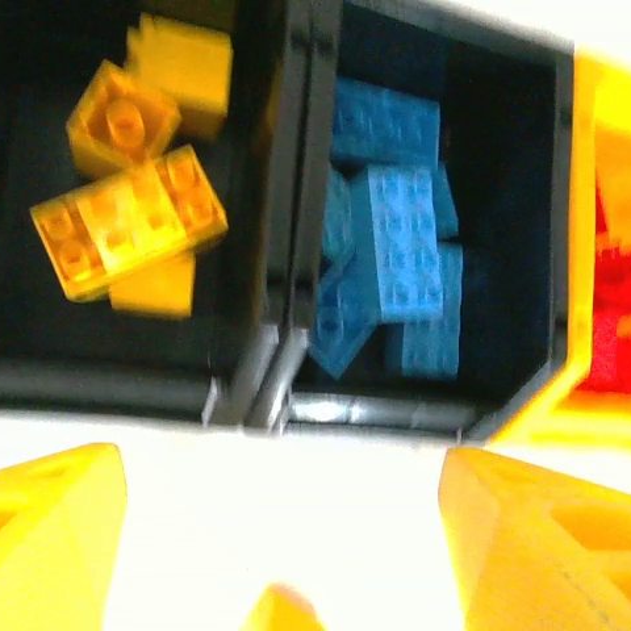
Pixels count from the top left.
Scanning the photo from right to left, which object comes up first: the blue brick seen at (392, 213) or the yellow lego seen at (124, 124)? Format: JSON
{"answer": "the blue brick"}

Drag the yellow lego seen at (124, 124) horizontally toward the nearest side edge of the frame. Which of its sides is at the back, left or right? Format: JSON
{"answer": "right"}

